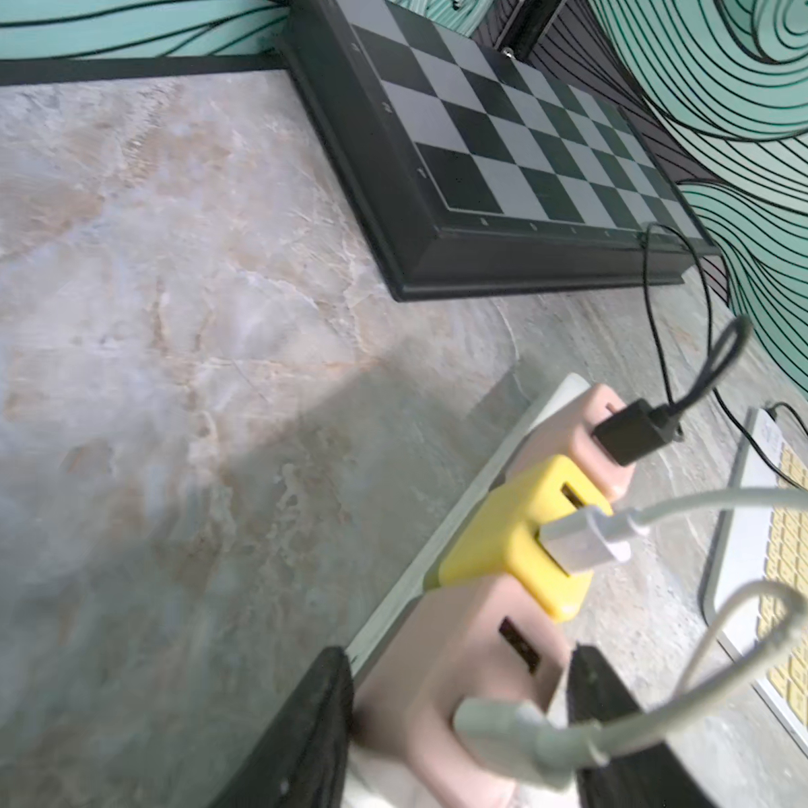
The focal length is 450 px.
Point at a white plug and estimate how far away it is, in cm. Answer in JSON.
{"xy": [586, 540], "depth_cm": 11.4}
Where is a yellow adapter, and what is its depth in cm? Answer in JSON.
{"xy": [496, 545], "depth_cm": 11.9}
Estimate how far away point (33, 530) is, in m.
0.116
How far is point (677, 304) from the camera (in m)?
0.426
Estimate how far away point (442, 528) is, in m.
0.181
